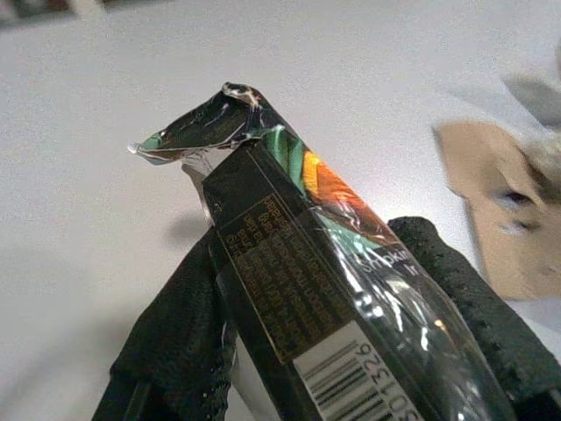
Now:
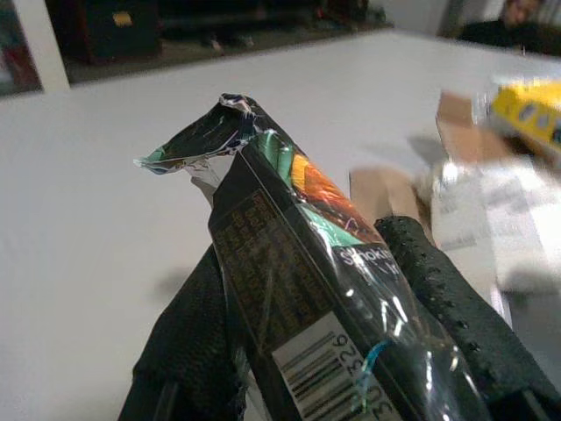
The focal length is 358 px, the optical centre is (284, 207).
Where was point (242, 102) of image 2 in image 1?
on the gripper
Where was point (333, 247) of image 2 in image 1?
moved
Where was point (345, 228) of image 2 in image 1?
on the gripper
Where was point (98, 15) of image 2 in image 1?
out of view
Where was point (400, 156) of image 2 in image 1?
[499, 106]
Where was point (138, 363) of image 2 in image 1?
on the gripper
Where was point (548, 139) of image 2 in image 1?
out of view
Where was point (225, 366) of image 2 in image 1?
on the gripper
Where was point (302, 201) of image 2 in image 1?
moved
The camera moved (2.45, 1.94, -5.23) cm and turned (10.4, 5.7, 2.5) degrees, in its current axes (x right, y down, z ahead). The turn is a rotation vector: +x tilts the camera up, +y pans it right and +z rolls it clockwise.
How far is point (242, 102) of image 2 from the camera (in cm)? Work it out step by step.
Same point in image 1: it moves with the camera, so can't triangulate
Estimated depth ≈ 7.5 cm
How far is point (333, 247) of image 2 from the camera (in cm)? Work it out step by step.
Same point in image 1: it moved, so can't triangulate
Estimated depth ≈ 5.8 cm
